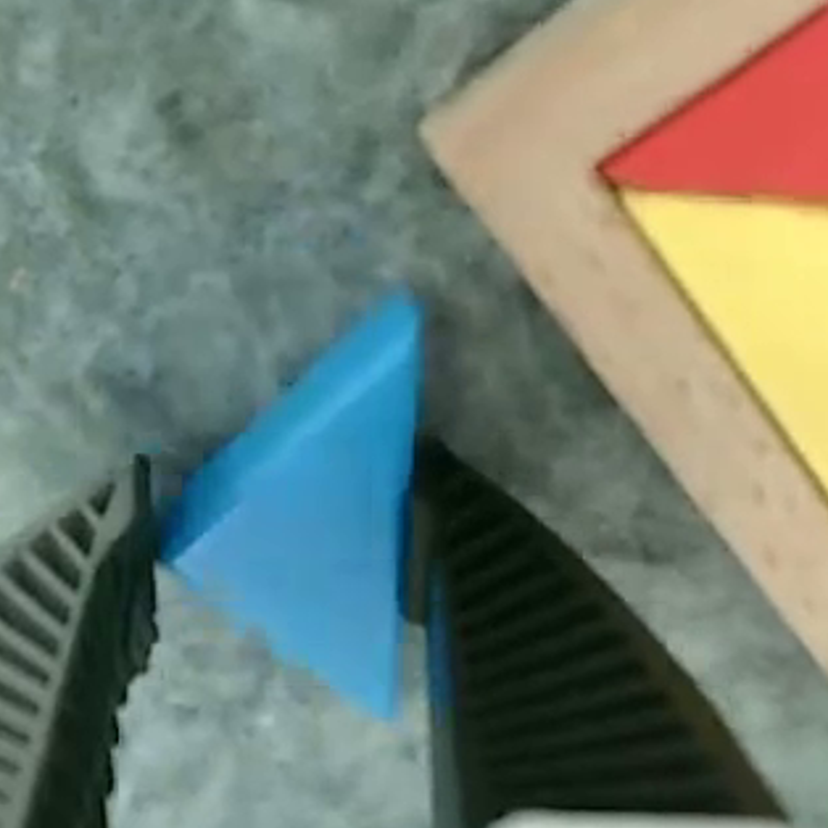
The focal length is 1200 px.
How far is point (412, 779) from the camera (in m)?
0.132
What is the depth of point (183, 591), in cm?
12.1
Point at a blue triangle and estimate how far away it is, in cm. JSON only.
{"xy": [328, 433], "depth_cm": 10.6}
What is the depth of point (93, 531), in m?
0.106
